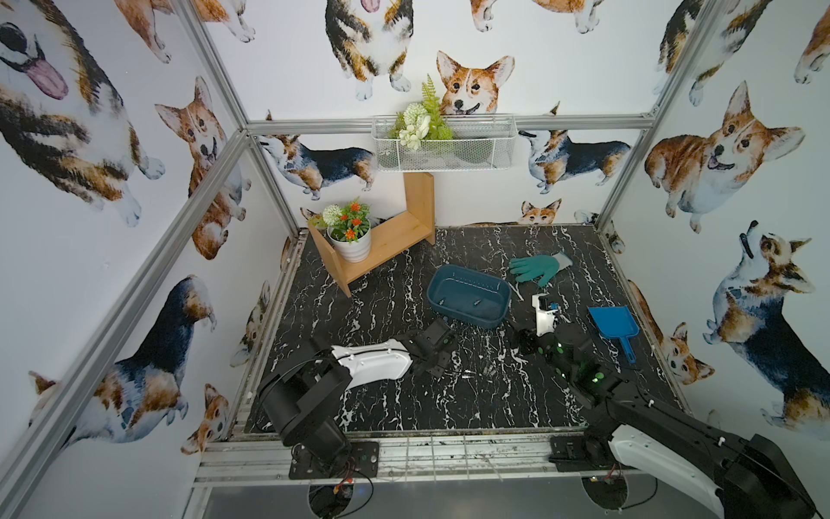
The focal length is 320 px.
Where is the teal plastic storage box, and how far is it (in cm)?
(471, 297), 104.9 cm
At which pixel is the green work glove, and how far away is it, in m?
(526, 269), 1.098 m
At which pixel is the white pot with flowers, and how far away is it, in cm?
(349, 228), 94.4 cm
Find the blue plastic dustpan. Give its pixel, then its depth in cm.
(613, 322), 97.8 cm
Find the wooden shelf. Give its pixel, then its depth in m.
(391, 238), 1.138 m
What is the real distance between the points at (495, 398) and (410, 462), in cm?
25.9
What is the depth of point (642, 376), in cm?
87.6
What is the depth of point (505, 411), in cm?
82.1
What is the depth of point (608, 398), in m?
0.58
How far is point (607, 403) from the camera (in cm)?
58.7
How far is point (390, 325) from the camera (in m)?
0.98
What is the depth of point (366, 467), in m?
0.74
